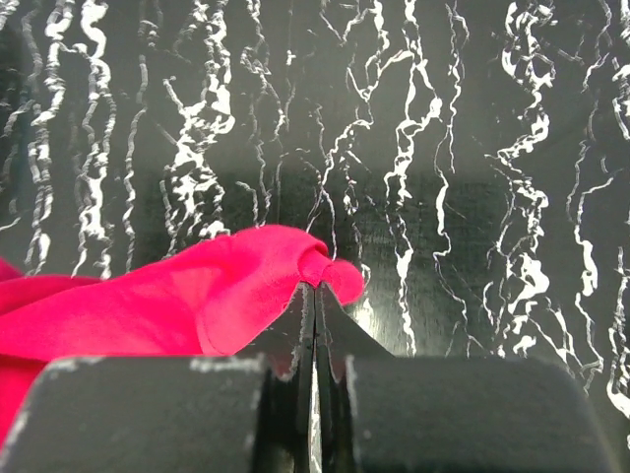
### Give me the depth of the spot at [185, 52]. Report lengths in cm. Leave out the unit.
41.0

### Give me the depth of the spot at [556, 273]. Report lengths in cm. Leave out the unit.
37.0

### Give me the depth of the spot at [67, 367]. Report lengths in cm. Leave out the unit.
3.4

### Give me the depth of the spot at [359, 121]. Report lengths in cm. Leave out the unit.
39.4

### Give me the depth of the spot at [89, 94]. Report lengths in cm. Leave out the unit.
41.1

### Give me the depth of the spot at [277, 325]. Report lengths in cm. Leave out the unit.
9.9

